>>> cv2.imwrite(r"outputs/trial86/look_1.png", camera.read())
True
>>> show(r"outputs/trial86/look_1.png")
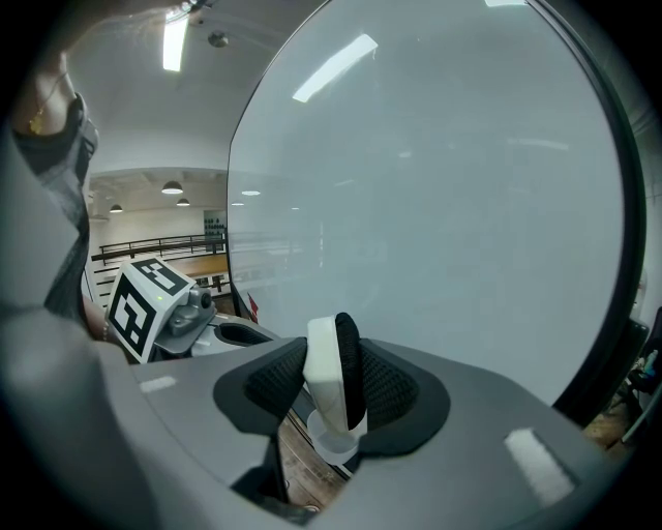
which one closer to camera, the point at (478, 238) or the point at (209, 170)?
the point at (478, 238)

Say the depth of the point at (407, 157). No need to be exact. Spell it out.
ten centimetres

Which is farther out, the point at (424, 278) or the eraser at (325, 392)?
the point at (424, 278)

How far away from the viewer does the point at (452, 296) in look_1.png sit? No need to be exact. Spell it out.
nine centimetres

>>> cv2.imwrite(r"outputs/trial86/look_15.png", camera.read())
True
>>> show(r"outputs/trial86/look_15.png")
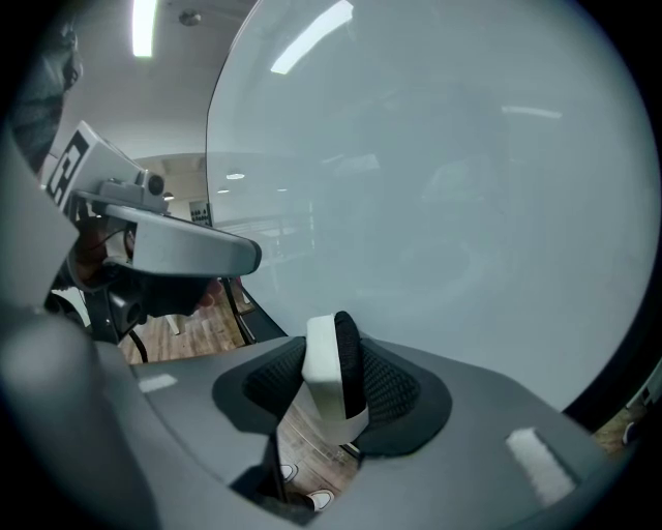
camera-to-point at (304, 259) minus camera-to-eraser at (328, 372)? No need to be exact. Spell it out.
eight centimetres

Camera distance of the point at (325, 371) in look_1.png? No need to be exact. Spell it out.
nine centimetres

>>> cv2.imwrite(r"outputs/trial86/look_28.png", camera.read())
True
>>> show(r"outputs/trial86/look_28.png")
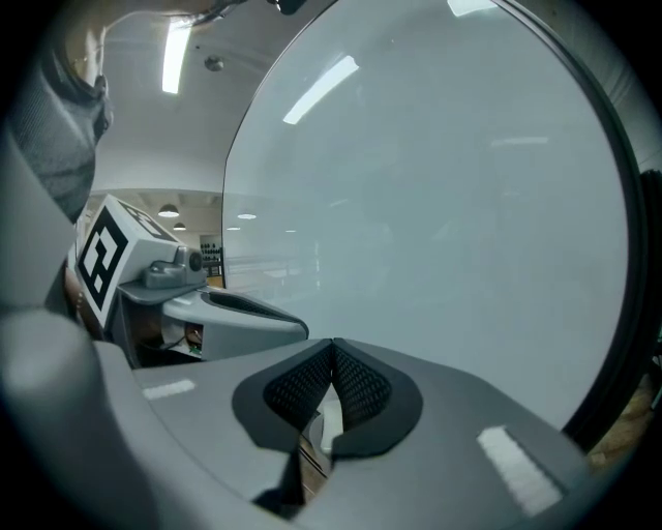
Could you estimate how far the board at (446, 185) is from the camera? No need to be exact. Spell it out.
nine centimetres

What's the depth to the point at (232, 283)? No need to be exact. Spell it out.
sixty-eight centimetres

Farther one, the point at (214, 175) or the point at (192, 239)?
the point at (192, 239)

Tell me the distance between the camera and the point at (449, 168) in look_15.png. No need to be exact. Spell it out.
six centimetres

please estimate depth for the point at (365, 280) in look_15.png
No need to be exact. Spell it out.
twelve centimetres

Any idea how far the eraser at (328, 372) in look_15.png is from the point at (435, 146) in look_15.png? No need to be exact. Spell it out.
fifteen centimetres

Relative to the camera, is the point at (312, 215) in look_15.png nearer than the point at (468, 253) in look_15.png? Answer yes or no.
no

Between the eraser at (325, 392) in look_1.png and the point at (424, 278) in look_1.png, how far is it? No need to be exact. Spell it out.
eleven centimetres

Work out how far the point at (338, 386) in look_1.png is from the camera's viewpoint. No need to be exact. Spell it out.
nine centimetres

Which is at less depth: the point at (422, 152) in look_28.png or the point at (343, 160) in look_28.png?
the point at (422, 152) in look_28.png

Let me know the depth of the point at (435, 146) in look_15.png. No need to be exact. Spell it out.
six centimetres

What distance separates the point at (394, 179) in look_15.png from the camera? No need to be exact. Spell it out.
eight centimetres

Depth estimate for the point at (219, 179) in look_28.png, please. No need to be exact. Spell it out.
two hundred seventeen centimetres

